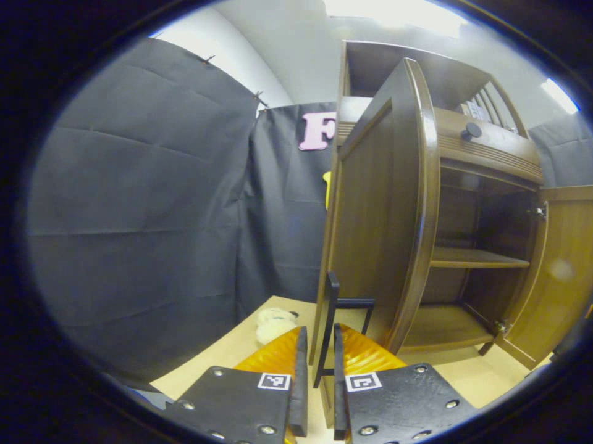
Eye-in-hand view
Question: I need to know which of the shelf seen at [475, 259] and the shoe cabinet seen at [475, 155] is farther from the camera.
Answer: shelf

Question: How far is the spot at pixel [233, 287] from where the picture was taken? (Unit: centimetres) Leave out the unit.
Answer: 115.8

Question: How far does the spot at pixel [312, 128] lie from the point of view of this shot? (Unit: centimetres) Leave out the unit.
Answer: 113.8

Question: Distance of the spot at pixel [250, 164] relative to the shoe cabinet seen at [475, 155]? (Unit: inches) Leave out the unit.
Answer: 49.6

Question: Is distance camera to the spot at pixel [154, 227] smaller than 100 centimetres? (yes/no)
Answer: Yes

